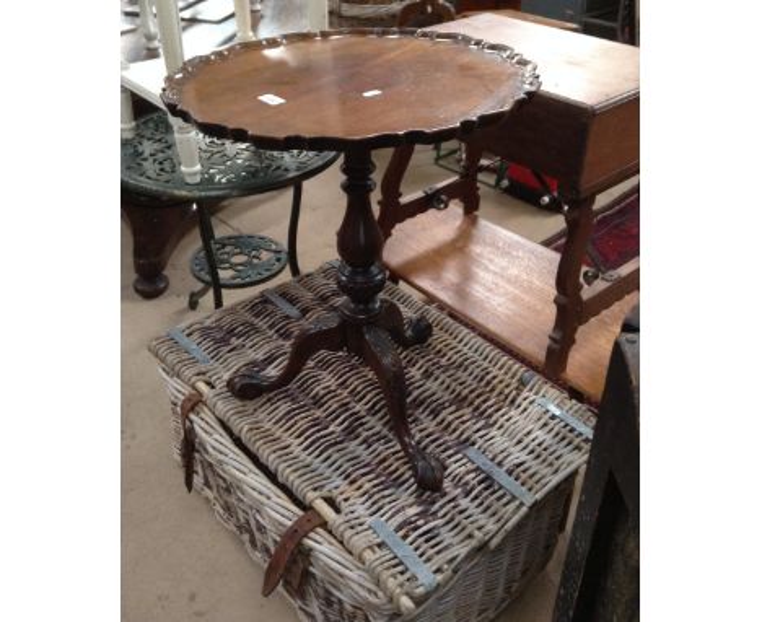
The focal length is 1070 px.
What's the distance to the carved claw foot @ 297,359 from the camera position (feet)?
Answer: 5.5 feet
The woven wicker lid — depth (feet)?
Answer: 5.3 feet
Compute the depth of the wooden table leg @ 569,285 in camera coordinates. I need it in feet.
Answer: 5.8 feet
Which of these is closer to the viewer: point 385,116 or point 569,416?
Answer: point 385,116
